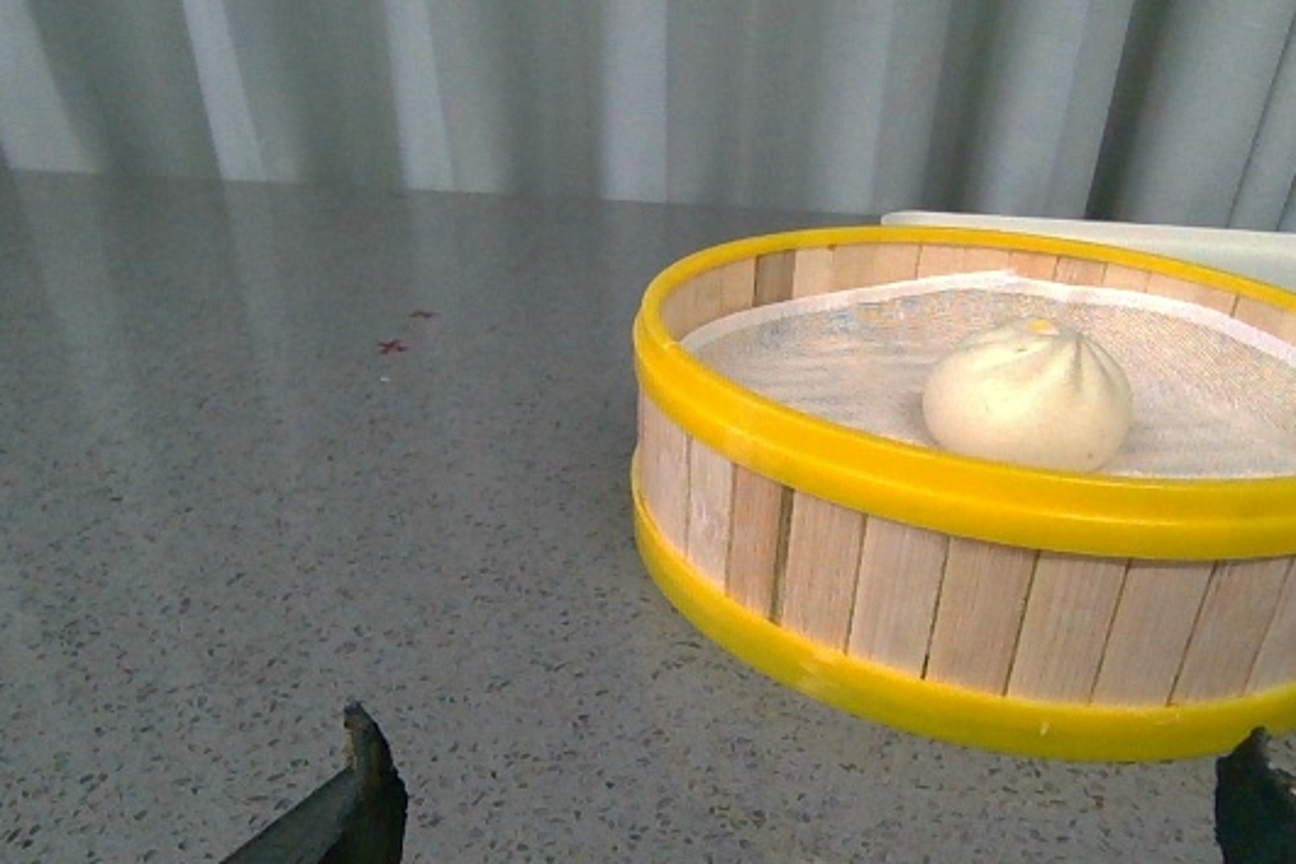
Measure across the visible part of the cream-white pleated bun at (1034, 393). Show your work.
Real size ≈ 5.6 cm
Edge pixels: (929, 382), (1131, 404)
Size in the image = √((1131 − 929)² + (404 − 382)²) = 203 px
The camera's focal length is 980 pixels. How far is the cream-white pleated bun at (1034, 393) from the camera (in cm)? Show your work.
Distance from the camera = focal length × real size ÷ size in the image = 980 × 5.6 ÷ 203 = 27.0 cm
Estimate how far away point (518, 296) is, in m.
0.501
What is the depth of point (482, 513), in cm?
29.9
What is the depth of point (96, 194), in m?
0.683
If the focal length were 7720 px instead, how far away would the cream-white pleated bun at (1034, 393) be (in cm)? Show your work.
Distance from the camera = focal length × real size ÷ size in the image = 7720 × 5.6 ÷ 203 = 213.0 cm
